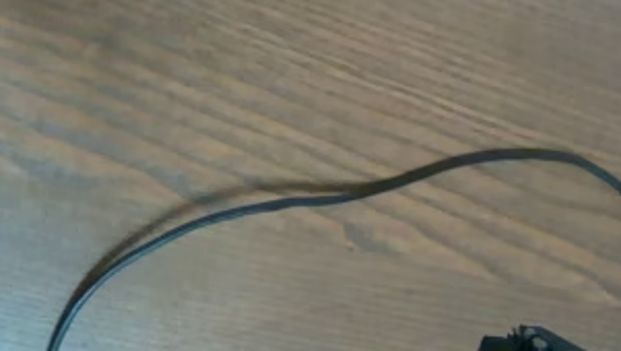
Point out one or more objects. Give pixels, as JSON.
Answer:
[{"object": "long black cable", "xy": [345, 195]}]

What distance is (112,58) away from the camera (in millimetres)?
312

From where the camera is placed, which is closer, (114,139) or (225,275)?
(114,139)

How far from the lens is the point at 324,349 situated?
0.37 metres

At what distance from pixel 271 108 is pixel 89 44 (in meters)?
0.10

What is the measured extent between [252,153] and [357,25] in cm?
9.2

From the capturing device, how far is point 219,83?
337mm

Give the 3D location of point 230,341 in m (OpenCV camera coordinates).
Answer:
(-0.042, 0.084, 0.346)

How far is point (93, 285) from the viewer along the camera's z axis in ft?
1.02

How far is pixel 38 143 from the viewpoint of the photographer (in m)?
0.30

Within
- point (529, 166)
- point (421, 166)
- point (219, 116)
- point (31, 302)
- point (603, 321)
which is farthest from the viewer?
point (603, 321)

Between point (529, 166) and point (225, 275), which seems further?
point (529, 166)

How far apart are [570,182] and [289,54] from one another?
19.7 cm

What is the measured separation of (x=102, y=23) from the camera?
309mm

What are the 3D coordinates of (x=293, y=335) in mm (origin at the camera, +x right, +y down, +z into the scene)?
(-10, 83, 362)

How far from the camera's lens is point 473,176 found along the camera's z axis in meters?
0.41

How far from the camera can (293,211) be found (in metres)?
0.36

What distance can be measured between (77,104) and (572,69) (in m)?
0.30
